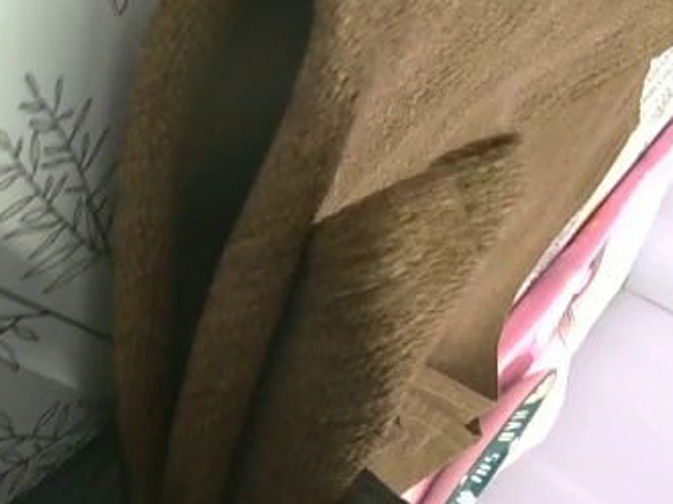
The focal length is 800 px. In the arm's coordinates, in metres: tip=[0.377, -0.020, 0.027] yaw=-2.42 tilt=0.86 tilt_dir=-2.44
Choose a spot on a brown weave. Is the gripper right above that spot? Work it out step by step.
Brown weave: pixel (425, 96)
Where the gripper would land: (159, 406)
Offset right in the image ≈ 0.042 m
Offset up in the image ≈ 0.057 m
Image right, in the arm's axes = (cos(yaw), sin(yaw)) = (cos(-2.42), sin(-2.42)) = (-0.751, -0.661)
Image up, in the arm's axes = (-sin(yaw), cos(yaw)) = (0.661, -0.751)
Move = offset right * image right + offset up * image up = 0.042 * (-0.751, -0.661) + 0.057 * (0.661, -0.751) = (0.006, -0.071) m
New position = tip + move = (0.377, -0.020) + (0.006, -0.071) = (0.383, -0.091) m
Distance to move = sqrt(0.006^2 + (-0.071)^2) = 0.071 m
Lined up (within 0.02 m)? 0.071 >= 0.02, so no
